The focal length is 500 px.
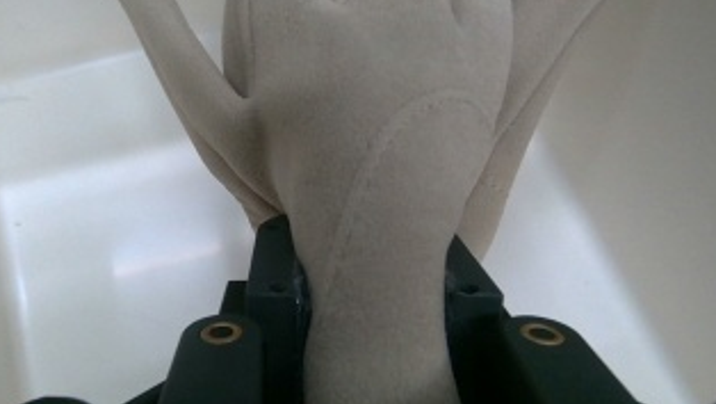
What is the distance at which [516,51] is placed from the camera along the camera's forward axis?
12.9cm

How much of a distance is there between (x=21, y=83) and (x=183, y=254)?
15.0cm

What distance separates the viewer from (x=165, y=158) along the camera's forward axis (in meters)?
0.277

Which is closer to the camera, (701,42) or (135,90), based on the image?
(701,42)

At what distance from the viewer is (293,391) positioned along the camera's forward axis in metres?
0.075

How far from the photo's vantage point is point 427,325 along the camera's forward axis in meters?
0.077

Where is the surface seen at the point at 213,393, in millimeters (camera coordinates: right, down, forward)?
(-18, 23, 57)

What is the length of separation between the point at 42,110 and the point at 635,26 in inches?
12.62

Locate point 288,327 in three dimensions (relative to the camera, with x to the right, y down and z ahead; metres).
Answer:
(-0.011, 0.020, 0.076)

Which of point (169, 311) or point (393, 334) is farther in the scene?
point (169, 311)

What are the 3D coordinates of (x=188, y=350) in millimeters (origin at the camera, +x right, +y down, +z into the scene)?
(-24, 21, 66)

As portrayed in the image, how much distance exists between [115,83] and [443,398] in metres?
0.287

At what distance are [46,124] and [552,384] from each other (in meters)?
0.303

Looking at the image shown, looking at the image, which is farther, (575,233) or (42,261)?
(575,233)

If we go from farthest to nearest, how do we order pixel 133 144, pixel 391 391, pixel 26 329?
pixel 133 144 > pixel 26 329 > pixel 391 391

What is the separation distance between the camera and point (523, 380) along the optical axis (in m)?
0.064

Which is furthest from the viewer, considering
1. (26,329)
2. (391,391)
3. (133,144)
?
(133,144)

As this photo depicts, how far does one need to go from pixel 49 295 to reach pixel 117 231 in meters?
0.047

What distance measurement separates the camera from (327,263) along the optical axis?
8.4 centimetres

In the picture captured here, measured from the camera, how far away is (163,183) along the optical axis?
272mm

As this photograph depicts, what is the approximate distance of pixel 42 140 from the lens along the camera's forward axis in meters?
0.271

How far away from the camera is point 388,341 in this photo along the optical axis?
0.075 metres

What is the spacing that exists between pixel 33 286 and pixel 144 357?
0.072m
